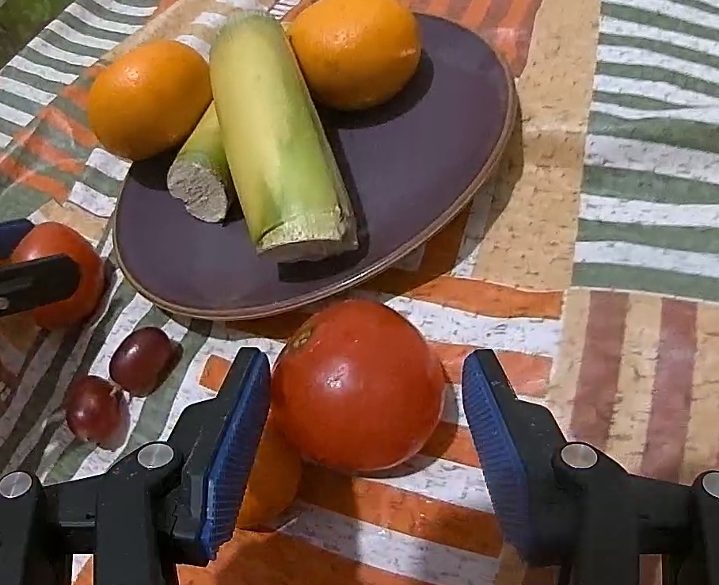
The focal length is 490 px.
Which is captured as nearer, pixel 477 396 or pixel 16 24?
pixel 477 396

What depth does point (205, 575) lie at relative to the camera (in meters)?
0.127

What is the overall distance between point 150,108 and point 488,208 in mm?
152

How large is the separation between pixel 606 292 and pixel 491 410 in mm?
71

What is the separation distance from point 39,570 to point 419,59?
23.9 centimetres

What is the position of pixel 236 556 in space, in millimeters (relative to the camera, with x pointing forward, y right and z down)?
(129, -37, 80)

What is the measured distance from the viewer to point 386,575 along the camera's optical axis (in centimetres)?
12.1

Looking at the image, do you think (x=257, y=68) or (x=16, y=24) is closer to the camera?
(x=257, y=68)

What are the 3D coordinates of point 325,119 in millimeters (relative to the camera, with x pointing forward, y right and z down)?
(222, -16, -82)

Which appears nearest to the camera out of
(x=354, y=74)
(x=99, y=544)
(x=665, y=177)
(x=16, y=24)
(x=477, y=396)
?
(x=99, y=544)

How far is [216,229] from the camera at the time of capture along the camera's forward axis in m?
0.208

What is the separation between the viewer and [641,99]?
173 mm

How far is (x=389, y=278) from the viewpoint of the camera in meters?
0.166

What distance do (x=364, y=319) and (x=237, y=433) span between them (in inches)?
1.79

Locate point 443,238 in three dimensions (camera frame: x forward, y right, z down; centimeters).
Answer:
(17.2, 3.0, -1.9)

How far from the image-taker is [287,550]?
5.06 inches

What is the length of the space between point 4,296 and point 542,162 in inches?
8.30

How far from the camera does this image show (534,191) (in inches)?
6.88

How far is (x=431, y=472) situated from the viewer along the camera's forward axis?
0.133m

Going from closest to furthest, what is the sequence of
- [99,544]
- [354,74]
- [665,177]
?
[99,544] < [665,177] < [354,74]

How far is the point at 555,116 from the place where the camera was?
0.174 meters

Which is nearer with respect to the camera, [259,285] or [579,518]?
[579,518]

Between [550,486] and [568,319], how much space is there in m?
0.076
